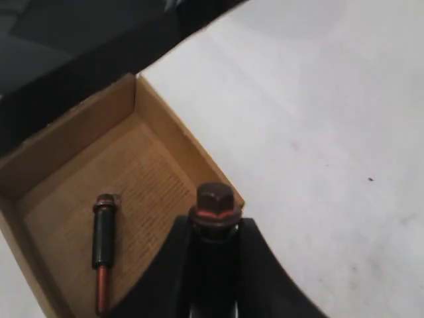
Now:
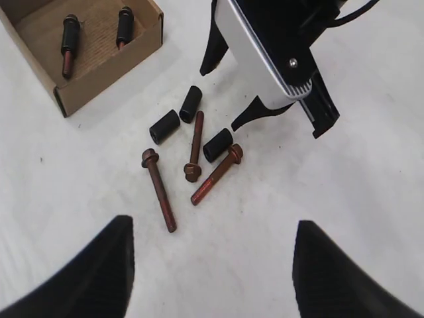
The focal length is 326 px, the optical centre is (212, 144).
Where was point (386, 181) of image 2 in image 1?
out of view
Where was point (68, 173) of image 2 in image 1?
out of view
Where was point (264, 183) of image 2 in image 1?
out of view
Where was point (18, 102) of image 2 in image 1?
out of view
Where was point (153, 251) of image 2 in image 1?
out of view
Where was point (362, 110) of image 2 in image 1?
out of view
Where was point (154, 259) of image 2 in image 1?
out of view
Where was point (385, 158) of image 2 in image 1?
out of view
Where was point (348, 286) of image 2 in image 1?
on the gripper
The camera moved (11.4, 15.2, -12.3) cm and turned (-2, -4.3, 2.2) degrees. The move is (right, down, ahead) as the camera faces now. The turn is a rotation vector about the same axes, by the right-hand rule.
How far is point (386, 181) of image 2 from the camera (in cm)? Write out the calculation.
Match in image 1: out of view, so can't triangulate
Depth by eye ≈ 31.9 cm
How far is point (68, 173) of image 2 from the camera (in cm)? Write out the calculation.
Match in image 1: out of view, so can't triangulate
Depth by eye ≈ 29.8 cm
